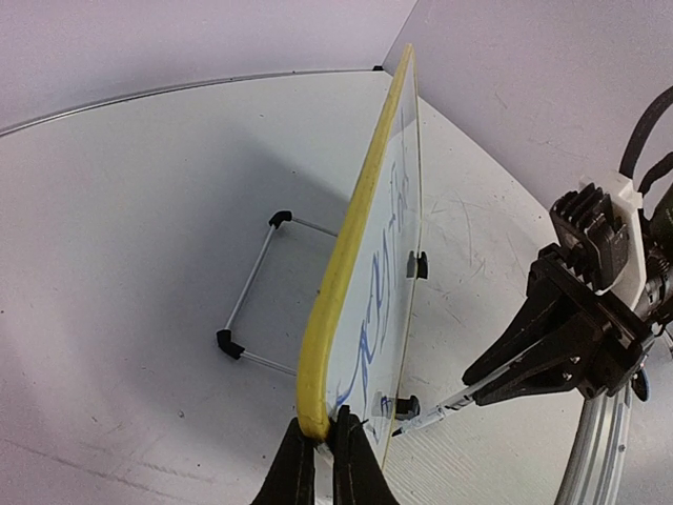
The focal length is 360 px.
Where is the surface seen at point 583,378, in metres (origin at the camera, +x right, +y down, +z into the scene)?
(0.166, 0.086, 0.181)

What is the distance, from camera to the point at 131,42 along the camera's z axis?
38.2 centimetres

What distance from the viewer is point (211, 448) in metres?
0.216

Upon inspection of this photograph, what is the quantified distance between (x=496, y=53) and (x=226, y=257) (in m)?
0.722

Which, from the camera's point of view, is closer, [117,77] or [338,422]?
[338,422]

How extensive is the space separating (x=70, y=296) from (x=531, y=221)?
708mm

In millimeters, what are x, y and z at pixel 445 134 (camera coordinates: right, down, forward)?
(244, -231, 691)

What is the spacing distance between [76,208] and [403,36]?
82.9 centimetres

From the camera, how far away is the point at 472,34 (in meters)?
0.672

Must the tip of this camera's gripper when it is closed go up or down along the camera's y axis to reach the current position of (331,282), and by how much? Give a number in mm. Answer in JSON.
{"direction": "up", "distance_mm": 43}

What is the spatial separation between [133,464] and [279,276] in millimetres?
208

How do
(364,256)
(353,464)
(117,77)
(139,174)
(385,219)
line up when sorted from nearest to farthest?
(353,464), (364,256), (385,219), (139,174), (117,77)

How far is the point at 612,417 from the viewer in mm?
357

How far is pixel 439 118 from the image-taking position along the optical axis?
0.740m

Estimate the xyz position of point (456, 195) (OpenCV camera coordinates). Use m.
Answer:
(0.209, -0.082, 0.549)

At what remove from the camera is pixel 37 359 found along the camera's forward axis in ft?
0.650

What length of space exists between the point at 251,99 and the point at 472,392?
0.493 m

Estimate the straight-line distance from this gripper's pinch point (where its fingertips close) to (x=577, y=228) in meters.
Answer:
0.129

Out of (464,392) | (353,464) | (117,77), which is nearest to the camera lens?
(353,464)

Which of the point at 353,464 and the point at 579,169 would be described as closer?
the point at 353,464

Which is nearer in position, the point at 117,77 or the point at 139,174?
the point at 139,174

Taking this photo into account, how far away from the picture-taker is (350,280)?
91 millimetres

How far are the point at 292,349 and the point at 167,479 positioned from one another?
0.479ft

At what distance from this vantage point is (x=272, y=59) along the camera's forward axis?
1.963 feet

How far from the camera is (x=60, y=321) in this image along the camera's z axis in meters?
0.224

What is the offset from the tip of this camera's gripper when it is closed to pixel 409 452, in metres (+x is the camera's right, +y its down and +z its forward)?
(0.068, 0.122, 0.168)

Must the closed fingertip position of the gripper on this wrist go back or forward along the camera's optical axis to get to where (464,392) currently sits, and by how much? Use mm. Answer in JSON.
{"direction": "forward", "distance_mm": 100}
